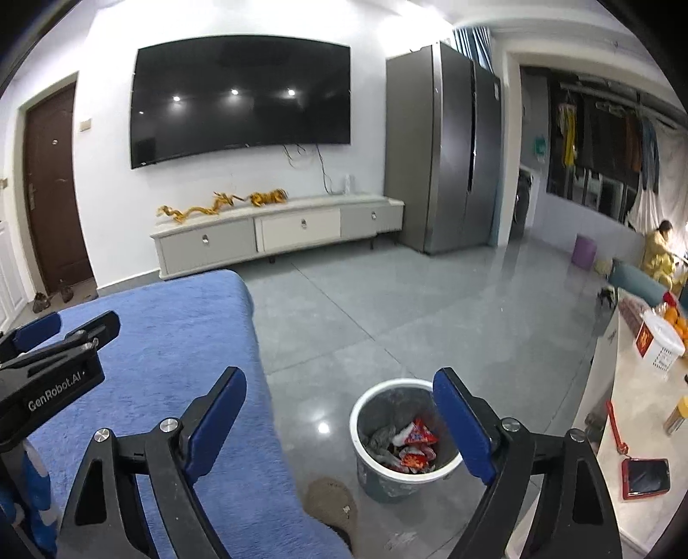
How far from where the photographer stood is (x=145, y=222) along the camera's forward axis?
1.308 m

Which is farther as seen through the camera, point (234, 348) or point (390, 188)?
point (390, 188)

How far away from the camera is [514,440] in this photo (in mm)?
61

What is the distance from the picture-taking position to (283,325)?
1.176m

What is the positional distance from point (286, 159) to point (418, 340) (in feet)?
4.756

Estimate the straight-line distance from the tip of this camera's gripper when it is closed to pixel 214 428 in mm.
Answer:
69

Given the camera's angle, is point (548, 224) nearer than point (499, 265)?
No

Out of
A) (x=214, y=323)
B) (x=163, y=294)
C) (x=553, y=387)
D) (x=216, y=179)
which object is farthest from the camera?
(x=216, y=179)

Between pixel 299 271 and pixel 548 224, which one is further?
pixel 548 224

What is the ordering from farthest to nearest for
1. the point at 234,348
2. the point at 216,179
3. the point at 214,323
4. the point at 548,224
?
1. the point at 548,224
2. the point at 216,179
3. the point at 214,323
4. the point at 234,348

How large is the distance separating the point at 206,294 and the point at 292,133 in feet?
4.981

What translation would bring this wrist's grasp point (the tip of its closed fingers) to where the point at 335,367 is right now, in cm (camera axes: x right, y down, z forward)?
(-2.0, 21.2, 82.7)

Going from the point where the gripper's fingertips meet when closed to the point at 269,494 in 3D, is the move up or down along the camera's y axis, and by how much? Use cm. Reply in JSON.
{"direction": "down", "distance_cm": 13.0}

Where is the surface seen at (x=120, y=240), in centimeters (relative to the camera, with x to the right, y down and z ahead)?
(-143.5, -38.5, 125.0)

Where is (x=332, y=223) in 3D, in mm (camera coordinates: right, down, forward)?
(-53, -513, 1745)

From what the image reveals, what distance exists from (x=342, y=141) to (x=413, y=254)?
102.7cm

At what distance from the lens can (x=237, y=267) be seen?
1718mm

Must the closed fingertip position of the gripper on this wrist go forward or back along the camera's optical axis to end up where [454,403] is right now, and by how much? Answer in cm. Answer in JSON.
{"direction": "back", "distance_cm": 3.9}

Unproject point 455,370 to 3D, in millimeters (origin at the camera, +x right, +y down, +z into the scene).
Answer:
(444, 273, 926)

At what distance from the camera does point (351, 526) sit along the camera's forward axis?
41.6cm

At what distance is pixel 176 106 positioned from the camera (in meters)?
1.021

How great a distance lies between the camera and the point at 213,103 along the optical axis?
114.1 cm

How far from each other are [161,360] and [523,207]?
3.524 metres

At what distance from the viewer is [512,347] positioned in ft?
3.370

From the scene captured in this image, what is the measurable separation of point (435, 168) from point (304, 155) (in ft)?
3.062

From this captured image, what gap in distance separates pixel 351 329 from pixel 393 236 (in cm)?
131.2

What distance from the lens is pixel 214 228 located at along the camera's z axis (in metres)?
1.353
